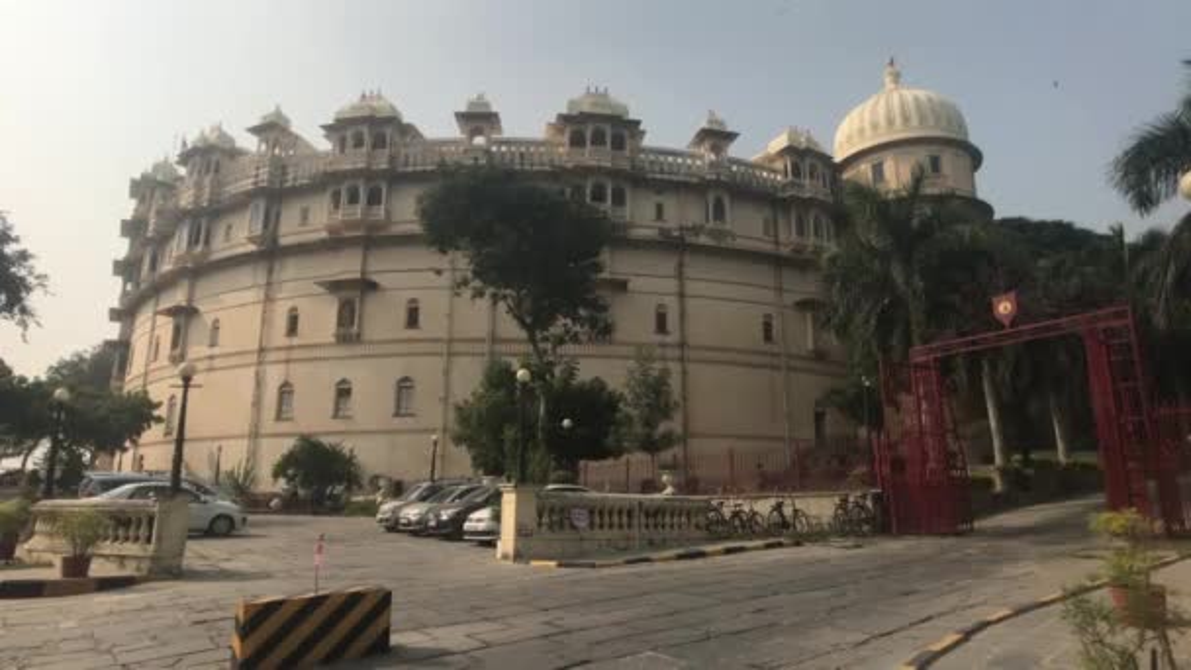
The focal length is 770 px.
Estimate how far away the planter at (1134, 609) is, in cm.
443.0
